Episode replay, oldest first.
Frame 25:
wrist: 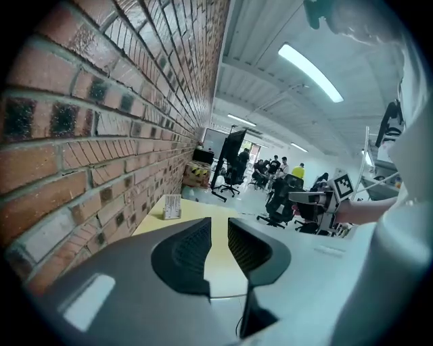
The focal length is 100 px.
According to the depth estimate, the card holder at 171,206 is 53 centimetres from the camera.
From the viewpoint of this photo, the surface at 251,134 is 404 centimetres away.
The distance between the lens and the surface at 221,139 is 318 centimetres.
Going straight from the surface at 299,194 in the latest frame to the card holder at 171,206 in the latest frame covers 58 centimetres.
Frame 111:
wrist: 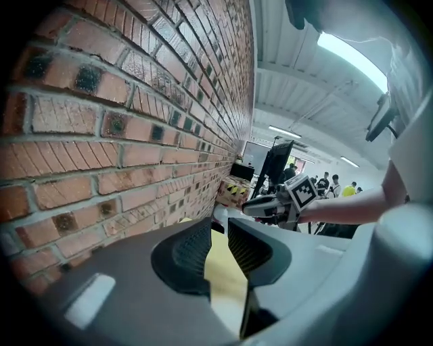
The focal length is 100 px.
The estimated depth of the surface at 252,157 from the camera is 265 centimetres.
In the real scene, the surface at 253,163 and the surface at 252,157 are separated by 22 centimetres, point to point.
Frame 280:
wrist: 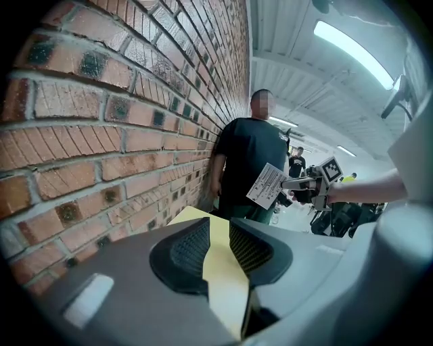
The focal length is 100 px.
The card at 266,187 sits 33 centimetres from the camera.
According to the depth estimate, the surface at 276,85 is 185 centimetres from the camera.
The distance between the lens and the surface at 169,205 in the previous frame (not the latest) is 40 centimetres.
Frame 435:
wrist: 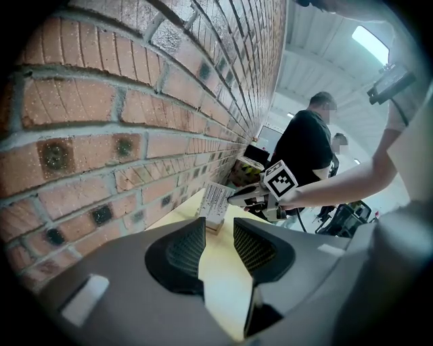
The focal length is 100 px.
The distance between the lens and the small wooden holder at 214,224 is 33 centimetres.
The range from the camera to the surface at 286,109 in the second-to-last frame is 255 centimetres.
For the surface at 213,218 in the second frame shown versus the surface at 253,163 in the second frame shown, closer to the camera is the surface at 213,218 in the second frame shown.
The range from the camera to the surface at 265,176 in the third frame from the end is 202 centimetres.
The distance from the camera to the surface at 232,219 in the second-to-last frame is 10 centimetres.
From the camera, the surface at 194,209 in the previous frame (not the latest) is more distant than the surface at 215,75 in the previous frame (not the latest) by 19 centimetres.
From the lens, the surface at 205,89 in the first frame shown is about 106 centimetres away.
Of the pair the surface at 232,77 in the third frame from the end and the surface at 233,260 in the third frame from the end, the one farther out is the surface at 232,77 in the third frame from the end.
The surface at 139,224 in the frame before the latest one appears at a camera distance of 26 centimetres.
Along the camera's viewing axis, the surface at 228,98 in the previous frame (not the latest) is 73 centimetres out.
